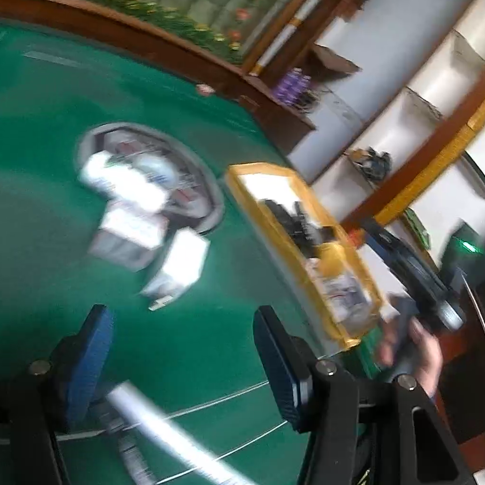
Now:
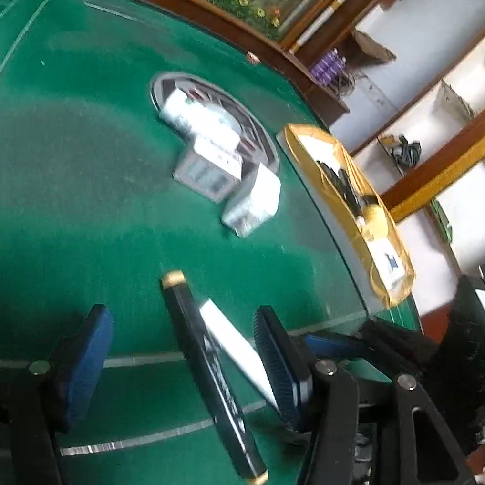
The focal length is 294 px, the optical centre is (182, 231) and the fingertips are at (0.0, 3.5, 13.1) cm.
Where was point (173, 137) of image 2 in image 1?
[95, 203]
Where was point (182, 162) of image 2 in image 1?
[97, 235]
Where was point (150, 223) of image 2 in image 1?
[65, 304]
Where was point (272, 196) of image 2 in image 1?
[192, 262]
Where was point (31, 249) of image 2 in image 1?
out of view
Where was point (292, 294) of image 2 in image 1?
[225, 357]
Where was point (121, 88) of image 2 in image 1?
[48, 152]
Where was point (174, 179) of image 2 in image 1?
[90, 253]
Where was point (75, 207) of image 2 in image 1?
out of view
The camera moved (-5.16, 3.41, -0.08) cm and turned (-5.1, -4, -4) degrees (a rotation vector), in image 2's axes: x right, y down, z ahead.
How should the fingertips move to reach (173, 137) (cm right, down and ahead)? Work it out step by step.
In image 1: (95, 203)
Lens distortion: small
With the camera's turn undone = (95, 203) rotated by (5.1, 4, 4) degrees = (119, 172)
Shift in x = 119 - 173 = -54 px
Pixels from centre = 119 - 182 = -63 px
Depth = (focal length · move right - pixels from centre · move ahead) / shift = (294 · (-5.16) - (-63) · (-0.08)) / (-54) = (-1517.04 - 5.04) / (-54) = -1522.08 / (-54) = 28.2 cm
Right of the camera ≈ -0.9 cm
Down from the camera ≈ -9.3 cm
From the fingertips = (right, down, depth) - fingertips = (-0.9, -9.3, 28.2) - (0.0, 3.5, 13.1) = (-0.9, -12.8, 15.1) cm
Would closing now pinch that exact spot? no
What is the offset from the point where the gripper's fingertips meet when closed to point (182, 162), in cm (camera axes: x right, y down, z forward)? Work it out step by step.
In image 1: (97, 235)
Lens distortion: small
With the camera's turn undone = (97, 235) rotated by (5.1, 4, 4) degrees = (119, 204)
Shift in x = 119 - 182 = -63 px
Pixels from centre = 119 - 182 = -63 px
Depth = (focal length · move right - pixels from centre · move ahead) / shift = (294 · (-5.16) - (-63) · (-0.08)) / (-63) = (-1517.04 - 5.04) / (-63) = -1522.08 / (-63) = 24.2 cm
Right of the camera = (x - centre x) · depth / focal length = (182 - 182) · 24.2 / 294 = 0.0 cm
Down from the camera = (y - centre y) · depth / focal length = (162 - 231) · 24.2 / 294 = -5.7 cm
From the fingertips = (right, down, depth) - fingertips = (0.0, -5.7, 24.2) - (0.0, 3.5, 13.1) = (0.0, -9.2, 11.1) cm
Would closing now pinch that exact spot? no
